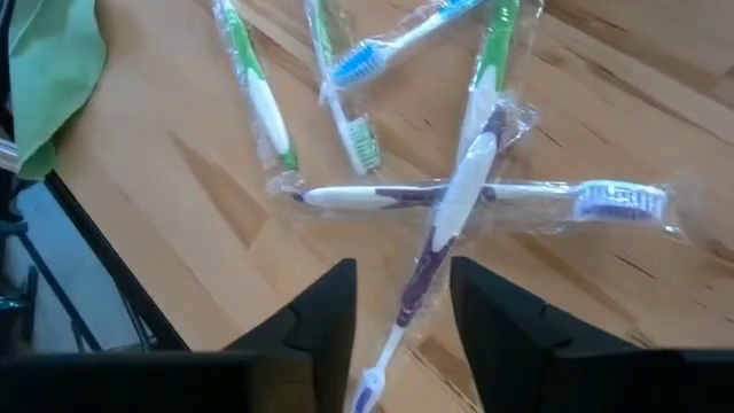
estimated 3D distance, the green cloth-like sheet at pixel (x=52, y=69) to the toothbrushes at pixel (x=460, y=196) = 15.3 in
the toothbrushes at pixel (x=460, y=196) depth = 6.8 in
the spot at pixel (x=32, y=324) to the green cloth-like sheet at pixel (x=52, y=69) depth separation = 66.2 in
the spot at pixel (x=489, y=358) distance to camera = 3.1 in
camera depth of the spot at pixel (x=517, y=197) = 6.9 in
